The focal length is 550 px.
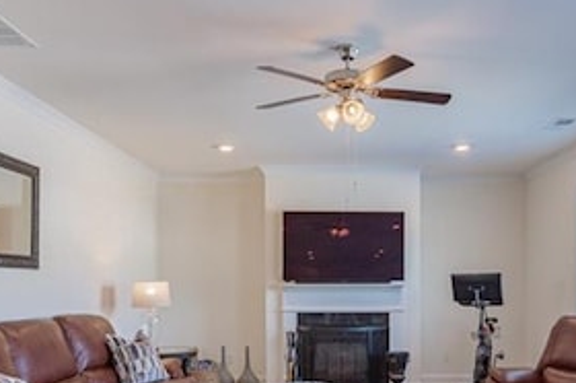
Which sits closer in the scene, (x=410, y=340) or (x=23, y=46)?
(x=23, y=46)

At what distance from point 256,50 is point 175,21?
19.2 inches

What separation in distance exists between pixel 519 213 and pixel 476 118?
2.70 m

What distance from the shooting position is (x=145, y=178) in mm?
6671

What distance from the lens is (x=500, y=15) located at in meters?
2.89

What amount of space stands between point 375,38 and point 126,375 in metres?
3.09

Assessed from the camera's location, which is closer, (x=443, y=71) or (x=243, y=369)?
(x=443, y=71)

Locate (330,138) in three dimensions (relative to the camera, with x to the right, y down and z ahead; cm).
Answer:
(43, -46, 537)

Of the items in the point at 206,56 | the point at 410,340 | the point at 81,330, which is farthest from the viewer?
the point at 410,340

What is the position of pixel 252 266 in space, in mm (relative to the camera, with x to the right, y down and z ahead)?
(-414, 958, 6783)

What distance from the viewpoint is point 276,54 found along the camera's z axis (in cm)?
343

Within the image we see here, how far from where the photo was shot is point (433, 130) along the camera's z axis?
496cm

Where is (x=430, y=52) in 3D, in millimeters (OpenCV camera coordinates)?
(863, -793, 3355)

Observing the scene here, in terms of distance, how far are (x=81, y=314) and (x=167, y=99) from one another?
2.02 metres

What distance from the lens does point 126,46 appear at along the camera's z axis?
3428mm

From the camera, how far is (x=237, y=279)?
22.2 feet

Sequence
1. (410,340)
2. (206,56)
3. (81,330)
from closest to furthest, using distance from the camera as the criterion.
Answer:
(206,56)
(81,330)
(410,340)

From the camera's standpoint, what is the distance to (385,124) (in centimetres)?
481

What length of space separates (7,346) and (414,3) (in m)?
3.09

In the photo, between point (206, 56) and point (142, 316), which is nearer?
point (206, 56)

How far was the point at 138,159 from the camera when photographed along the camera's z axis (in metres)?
6.34

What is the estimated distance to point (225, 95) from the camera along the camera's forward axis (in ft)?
13.7

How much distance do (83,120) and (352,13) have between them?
288 cm
